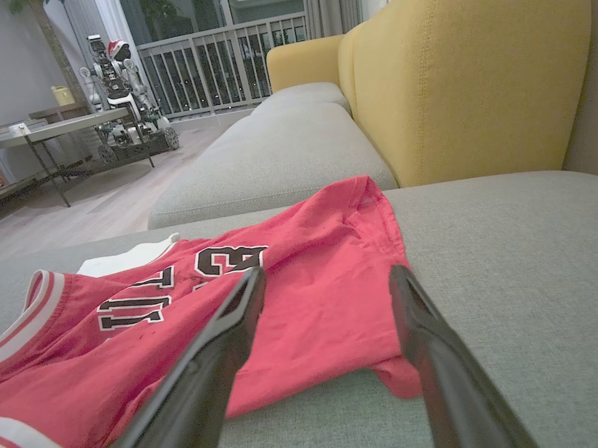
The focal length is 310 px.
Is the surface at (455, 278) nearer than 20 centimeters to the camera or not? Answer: no
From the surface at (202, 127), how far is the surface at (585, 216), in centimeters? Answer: ~408.6 centimeters
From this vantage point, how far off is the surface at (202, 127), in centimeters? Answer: Around 392.9 centimeters.
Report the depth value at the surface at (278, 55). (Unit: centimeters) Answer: The surface at (278, 55) sits about 268.9 centimeters away.
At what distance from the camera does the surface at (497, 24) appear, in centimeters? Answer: I'd estimate 46.0 centimeters.
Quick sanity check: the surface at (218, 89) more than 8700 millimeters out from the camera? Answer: no
